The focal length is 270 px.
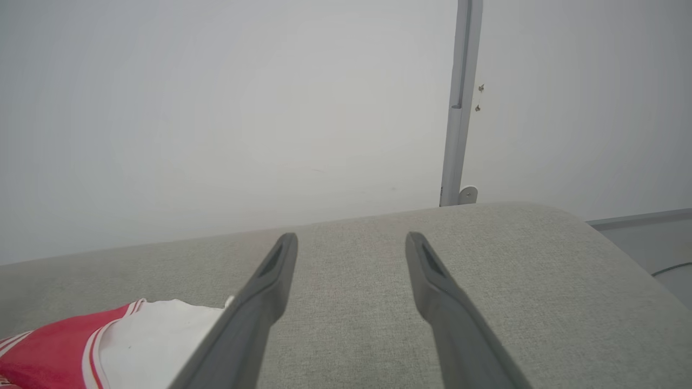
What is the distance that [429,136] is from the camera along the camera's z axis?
0.505 meters

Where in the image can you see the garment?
[48, 351]

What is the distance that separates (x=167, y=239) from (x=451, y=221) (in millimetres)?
553

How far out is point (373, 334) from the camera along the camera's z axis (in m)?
0.235

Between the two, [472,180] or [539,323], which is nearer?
[539,323]

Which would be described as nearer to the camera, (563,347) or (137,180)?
(563,347)

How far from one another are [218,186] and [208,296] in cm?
27.4

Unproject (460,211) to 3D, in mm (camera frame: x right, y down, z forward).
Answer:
(170, 28, 395)

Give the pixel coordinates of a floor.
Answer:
(659, 248)

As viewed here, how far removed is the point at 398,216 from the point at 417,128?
0.195m

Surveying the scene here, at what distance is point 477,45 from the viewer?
0.476m

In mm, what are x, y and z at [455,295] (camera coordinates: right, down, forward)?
(32, 30, 77)

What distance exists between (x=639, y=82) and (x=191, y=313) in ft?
2.988

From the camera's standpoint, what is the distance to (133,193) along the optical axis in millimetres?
499

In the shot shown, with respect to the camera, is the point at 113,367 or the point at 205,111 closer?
the point at 113,367

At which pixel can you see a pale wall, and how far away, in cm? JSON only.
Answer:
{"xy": [217, 108], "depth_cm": 44.8}

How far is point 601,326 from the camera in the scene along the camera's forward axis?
8.83 inches

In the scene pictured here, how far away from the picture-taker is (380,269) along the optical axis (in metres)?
0.298

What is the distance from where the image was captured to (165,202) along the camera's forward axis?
0.515m

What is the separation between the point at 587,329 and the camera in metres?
0.223

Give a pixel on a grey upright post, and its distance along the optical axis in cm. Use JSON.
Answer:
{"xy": [459, 108], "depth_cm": 53.1}
